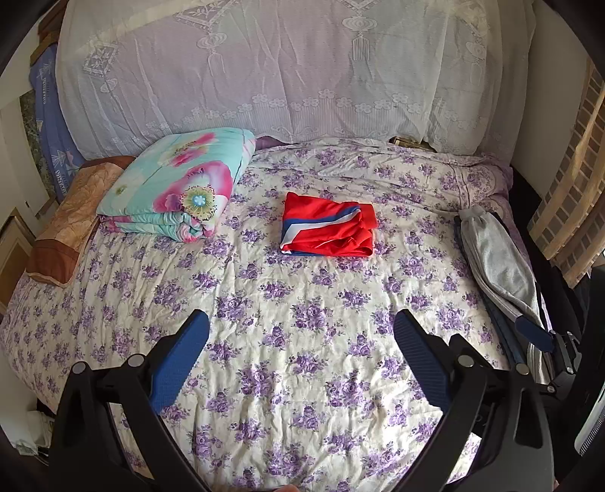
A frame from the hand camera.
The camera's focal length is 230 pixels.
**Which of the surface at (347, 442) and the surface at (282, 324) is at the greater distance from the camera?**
The surface at (282, 324).

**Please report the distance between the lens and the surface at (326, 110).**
64.1 cm.

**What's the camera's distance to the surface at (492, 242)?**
47.3 cm.

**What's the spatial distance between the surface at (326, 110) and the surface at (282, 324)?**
62.8 cm.

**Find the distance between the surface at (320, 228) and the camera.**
53.2 cm.

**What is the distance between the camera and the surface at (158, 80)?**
52.4 cm.

